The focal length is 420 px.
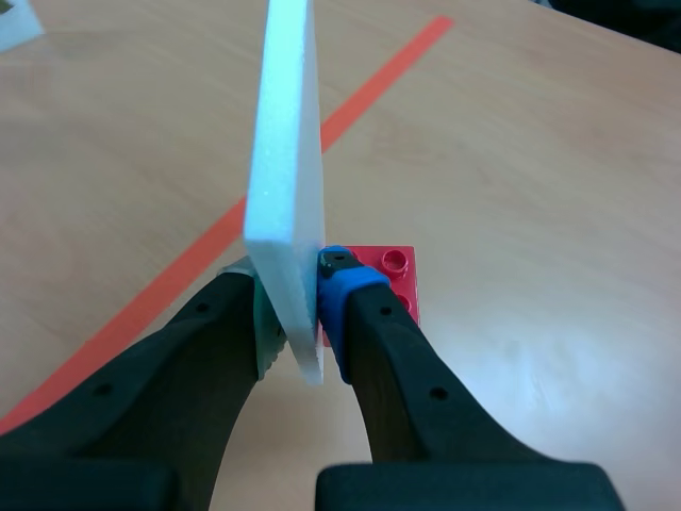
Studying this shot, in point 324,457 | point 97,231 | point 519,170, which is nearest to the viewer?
point 324,457

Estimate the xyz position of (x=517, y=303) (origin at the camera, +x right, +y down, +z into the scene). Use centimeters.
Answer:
(10.9, 3.2, 26.5)

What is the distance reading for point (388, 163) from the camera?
327 millimetres

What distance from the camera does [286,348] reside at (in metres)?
0.242

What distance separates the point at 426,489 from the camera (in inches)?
1.68

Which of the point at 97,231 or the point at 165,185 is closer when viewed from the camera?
the point at 97,231

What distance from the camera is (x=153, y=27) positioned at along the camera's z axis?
0.411 m

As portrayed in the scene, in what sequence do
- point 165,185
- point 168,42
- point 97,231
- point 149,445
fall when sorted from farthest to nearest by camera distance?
point 168,42
point 165,185
point 97,231
point 149,445

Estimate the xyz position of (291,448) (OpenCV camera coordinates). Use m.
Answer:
(-0.029, 0.101, 0.214)

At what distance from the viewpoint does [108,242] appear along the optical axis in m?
0.274

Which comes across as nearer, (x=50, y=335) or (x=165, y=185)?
(x=50, y=335)

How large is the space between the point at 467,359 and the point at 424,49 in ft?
1.038

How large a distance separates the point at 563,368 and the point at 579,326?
3.3 cm

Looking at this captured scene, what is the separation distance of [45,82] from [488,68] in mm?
404

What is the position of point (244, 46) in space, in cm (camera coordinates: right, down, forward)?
(-10.0, -20.2, 40.2)

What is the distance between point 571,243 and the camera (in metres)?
0.294

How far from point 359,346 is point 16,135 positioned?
364mm

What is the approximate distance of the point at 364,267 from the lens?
11.1cm

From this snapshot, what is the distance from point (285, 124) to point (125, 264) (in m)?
0.236

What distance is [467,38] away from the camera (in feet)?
1.409

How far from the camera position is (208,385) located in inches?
3.36

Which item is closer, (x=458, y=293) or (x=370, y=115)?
(x=458, y=293)

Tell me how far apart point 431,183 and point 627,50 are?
0.994ft
